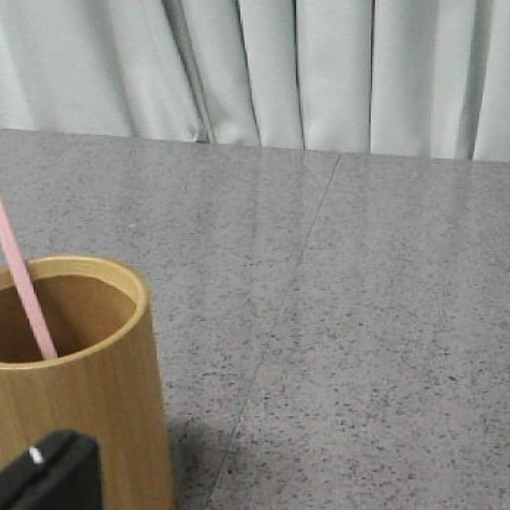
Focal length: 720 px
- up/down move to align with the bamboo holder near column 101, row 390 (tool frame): 0.068 meters down
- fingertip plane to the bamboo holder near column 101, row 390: 0.149 meters
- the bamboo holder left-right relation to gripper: Left
